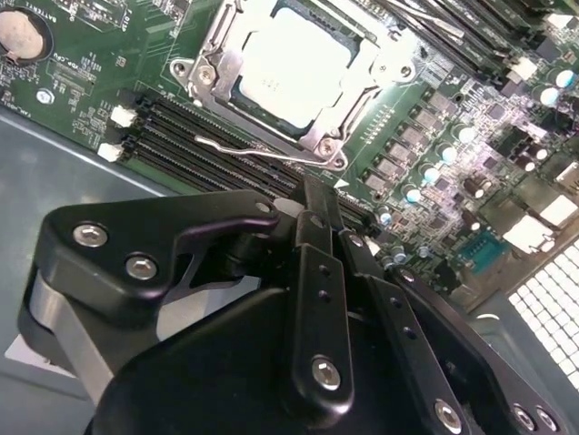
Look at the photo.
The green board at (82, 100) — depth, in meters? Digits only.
0.181

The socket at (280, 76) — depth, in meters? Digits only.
0.170

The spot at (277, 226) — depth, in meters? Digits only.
0.115

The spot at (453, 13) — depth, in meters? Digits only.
0.162

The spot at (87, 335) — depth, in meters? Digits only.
0.064

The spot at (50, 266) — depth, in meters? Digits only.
0.067

